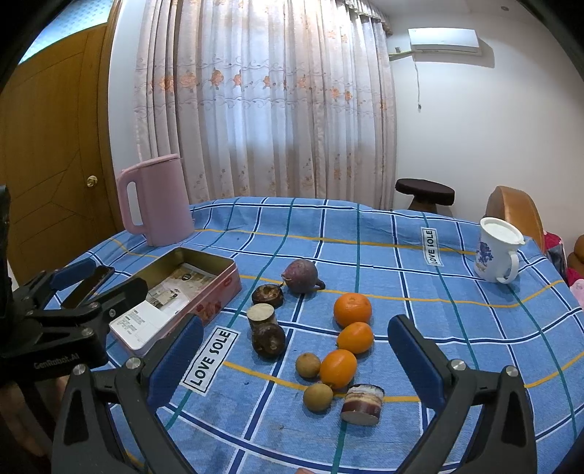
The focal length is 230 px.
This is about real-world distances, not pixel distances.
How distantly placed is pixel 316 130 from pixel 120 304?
1.62 meters

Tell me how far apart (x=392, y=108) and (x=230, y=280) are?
2540mm

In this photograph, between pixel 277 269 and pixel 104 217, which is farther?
pixel 104 217

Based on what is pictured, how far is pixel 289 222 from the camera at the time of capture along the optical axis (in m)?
0.50

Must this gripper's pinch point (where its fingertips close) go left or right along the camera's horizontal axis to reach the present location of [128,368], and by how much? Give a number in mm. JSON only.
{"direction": "left", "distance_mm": 62}

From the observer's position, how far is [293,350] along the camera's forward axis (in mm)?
233

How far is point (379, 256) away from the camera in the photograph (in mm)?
398

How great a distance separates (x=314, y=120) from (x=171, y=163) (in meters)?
1.28

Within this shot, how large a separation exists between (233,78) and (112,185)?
0.88 metres

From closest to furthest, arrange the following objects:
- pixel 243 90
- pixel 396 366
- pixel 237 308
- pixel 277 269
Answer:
pixel 396 366, pixel 237 308, pixel 277 269, pixel 243 90

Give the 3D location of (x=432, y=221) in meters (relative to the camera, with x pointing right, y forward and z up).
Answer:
(0.297, 0.413, 0.064)

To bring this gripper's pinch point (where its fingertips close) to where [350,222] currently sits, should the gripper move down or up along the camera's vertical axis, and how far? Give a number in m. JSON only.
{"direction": "up", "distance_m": 0.096}

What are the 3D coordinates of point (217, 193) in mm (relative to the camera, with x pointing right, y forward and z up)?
(-431, 1175, 325)

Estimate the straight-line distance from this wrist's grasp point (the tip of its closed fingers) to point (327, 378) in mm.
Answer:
97

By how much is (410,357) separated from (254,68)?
150.9 centimetres

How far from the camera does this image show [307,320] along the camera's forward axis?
10.78 inches

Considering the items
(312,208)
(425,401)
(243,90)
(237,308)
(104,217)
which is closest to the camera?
(425,401)

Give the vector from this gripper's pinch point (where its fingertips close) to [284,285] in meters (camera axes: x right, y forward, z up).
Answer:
(-0.016, 0.211, -0.016)

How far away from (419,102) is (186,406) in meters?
2.83

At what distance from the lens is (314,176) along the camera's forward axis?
1.61 meters

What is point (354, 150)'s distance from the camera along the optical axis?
70.18 inches

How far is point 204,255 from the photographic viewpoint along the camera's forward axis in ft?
1.16

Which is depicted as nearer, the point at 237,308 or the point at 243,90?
the point at 237,308

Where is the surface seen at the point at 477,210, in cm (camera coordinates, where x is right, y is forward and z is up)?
(198.2, 179.4, 43.8)

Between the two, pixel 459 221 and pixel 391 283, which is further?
pixel 459 221

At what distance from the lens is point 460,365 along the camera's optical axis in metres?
0.06

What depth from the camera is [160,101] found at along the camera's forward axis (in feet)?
2.44
